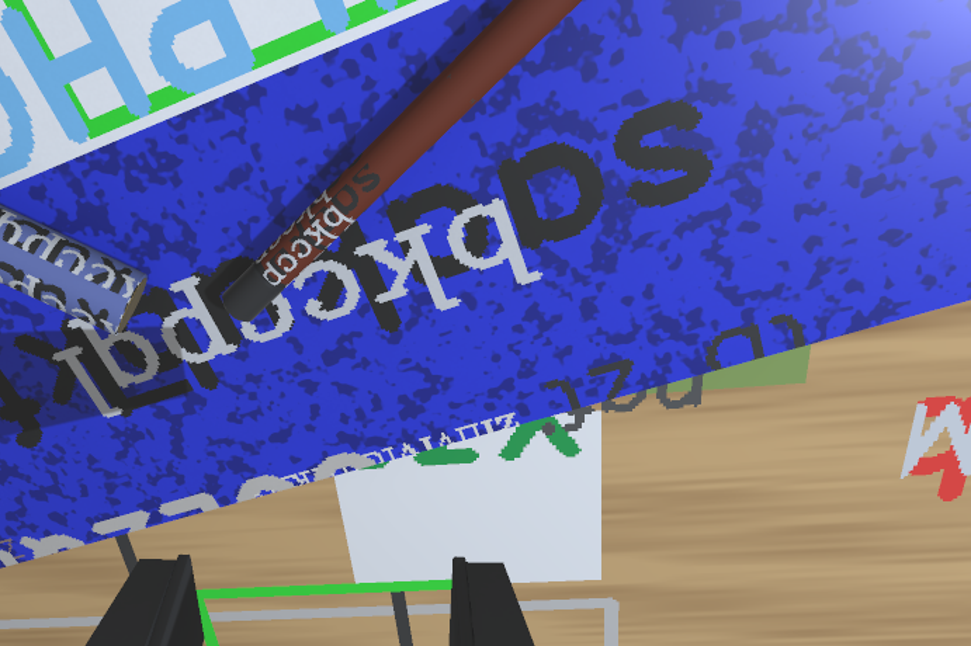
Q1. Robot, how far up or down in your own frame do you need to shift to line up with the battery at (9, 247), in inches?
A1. 0.9 up

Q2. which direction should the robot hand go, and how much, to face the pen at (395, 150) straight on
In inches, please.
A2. 0.4 right / 1.7 up

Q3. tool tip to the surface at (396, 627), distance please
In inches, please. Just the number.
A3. 4.8

